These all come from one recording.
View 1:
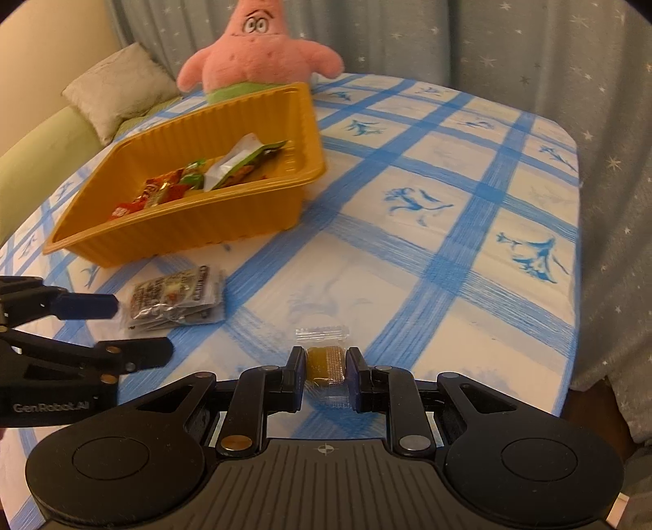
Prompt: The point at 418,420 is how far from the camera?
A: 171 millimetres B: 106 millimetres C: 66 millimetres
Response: C

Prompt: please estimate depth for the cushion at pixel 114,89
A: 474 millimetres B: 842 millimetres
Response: B

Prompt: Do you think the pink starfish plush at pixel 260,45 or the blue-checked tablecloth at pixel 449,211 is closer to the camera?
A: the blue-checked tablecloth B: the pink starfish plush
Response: A

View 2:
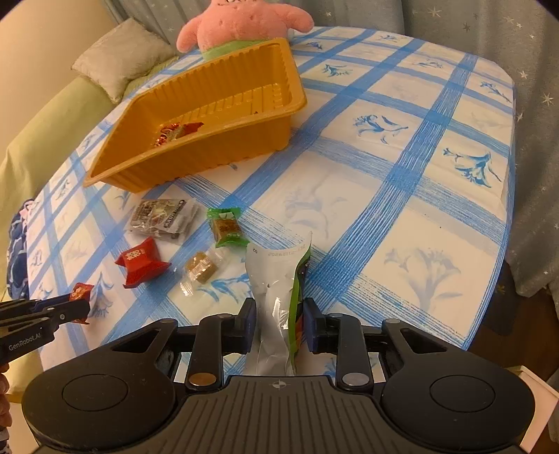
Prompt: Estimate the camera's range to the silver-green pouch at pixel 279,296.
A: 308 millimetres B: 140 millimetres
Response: B

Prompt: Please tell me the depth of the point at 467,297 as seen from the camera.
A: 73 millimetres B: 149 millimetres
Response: B

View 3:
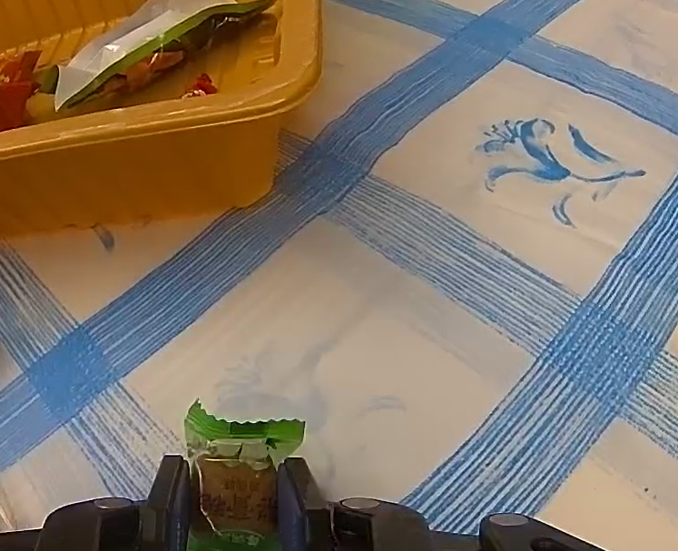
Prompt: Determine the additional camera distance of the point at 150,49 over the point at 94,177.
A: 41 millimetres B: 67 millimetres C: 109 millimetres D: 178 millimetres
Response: B

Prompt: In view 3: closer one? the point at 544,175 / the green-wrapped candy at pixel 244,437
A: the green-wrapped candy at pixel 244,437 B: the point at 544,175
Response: A

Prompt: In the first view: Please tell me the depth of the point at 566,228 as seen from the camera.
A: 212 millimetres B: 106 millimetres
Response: A

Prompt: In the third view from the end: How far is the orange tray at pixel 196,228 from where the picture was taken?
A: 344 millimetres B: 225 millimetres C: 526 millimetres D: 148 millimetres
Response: B

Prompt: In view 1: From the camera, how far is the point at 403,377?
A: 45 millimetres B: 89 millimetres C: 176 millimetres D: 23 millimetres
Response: B

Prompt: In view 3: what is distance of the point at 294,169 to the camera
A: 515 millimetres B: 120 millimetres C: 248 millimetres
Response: C

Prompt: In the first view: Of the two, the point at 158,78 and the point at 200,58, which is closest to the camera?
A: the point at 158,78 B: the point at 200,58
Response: B

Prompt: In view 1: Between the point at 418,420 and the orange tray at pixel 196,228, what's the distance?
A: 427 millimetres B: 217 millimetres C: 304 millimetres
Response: B

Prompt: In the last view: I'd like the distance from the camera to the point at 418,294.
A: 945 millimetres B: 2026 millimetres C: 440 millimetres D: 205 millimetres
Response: D

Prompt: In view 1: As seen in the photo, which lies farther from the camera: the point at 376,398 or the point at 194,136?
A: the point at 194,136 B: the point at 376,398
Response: A

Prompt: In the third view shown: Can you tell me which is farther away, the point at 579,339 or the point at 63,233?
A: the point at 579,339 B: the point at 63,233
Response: B

